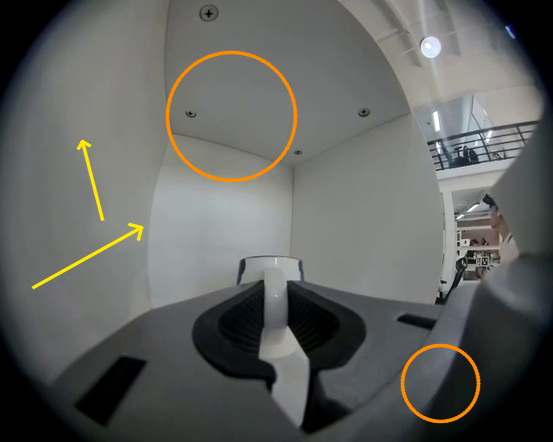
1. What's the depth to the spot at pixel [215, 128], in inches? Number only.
6.6
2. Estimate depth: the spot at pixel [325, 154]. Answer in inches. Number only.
8.4
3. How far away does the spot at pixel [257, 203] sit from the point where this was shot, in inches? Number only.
9.5
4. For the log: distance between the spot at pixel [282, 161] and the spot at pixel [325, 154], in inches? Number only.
3.5
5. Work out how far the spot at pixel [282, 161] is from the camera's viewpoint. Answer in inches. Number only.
10.4
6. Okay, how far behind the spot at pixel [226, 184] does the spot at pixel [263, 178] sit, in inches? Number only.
1.5
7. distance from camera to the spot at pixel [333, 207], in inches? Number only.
7.5
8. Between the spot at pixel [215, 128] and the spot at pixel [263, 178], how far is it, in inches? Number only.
4.9
